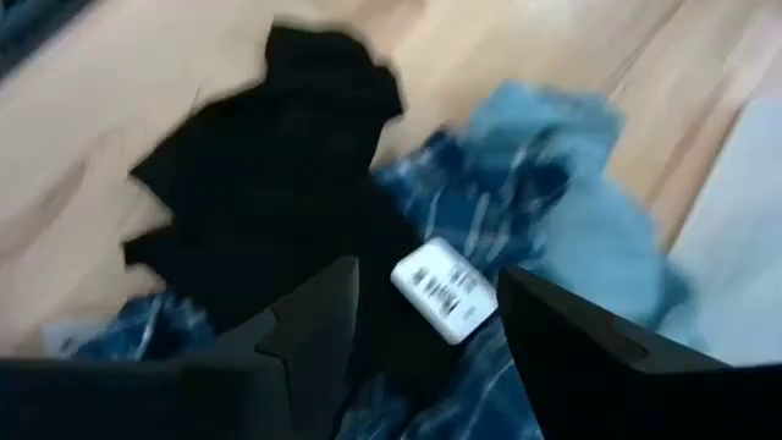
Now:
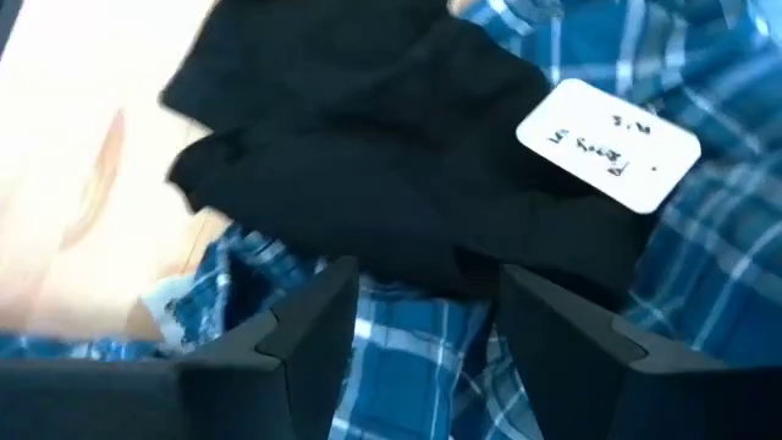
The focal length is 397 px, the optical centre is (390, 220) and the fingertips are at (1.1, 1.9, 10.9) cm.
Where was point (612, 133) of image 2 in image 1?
[453, 281]
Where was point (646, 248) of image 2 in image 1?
[459, 365]
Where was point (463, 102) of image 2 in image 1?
[363, 237]
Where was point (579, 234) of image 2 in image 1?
[418, 347]
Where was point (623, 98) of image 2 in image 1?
[466, 259]
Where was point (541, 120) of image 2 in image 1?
[413, 262]
